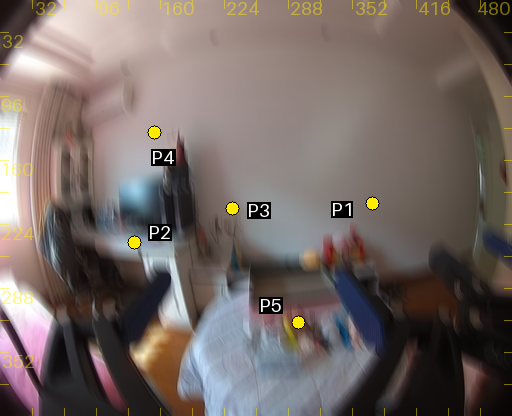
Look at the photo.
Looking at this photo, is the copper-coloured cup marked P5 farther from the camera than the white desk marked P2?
no
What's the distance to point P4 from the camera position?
1.72 m
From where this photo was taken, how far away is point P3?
1.72 m
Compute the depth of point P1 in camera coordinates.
1.61 m
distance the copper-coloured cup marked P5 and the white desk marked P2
1.33 m
